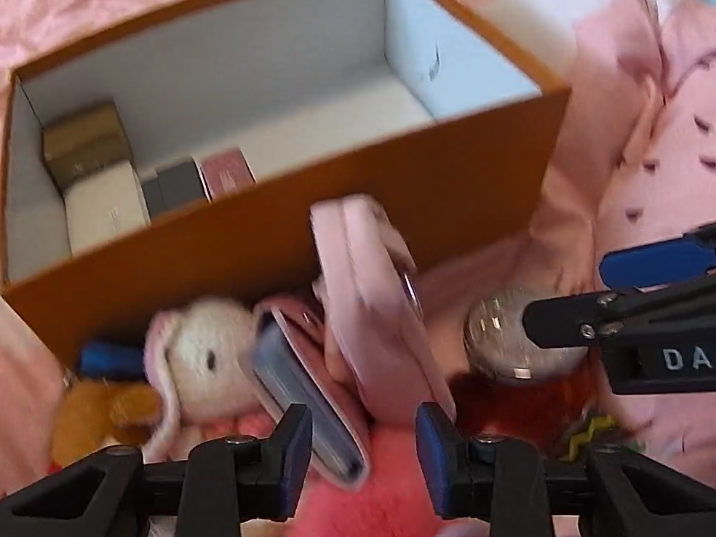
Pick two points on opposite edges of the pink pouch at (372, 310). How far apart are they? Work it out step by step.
Real size ≈ 10.1 cm
Edges: (340, 200), (406, 427)
Apparent size = √((406 − 340)² + (427 − 200)²) = 236 px
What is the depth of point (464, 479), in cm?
9.9
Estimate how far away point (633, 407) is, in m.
0.24
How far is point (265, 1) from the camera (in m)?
0.36
